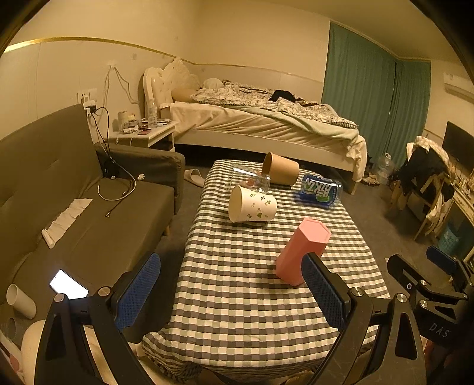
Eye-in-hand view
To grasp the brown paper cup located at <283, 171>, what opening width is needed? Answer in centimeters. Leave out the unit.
7.5

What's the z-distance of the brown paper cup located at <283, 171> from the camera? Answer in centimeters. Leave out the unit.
46.6

